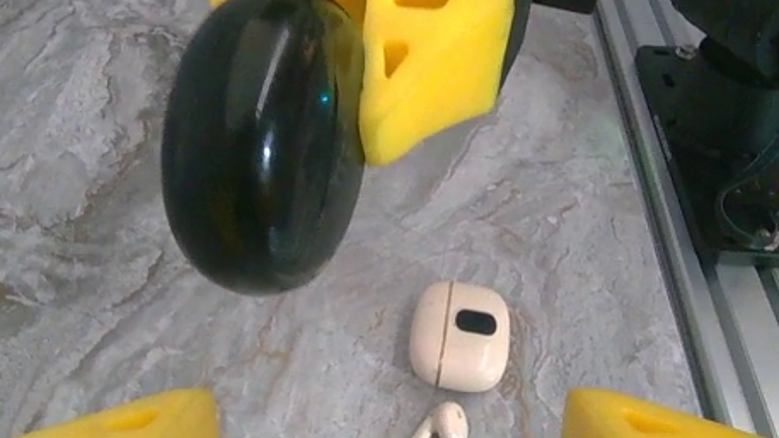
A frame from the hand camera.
Which direction, left or right, is a sideways-moving arm going if it passes over the glossy black oval pod before the pale earbud at (435, 428)? Right.
Suppose the picture is rotated 270 degrees clockwise. Is the glossy black oval pod then in the top or bottom half? Bottom.
A shout from the camera bounces off each object. Which of the glossy black oval pod or the pale earbud at (435, 428) sends its echo back slower? The pale earbud.
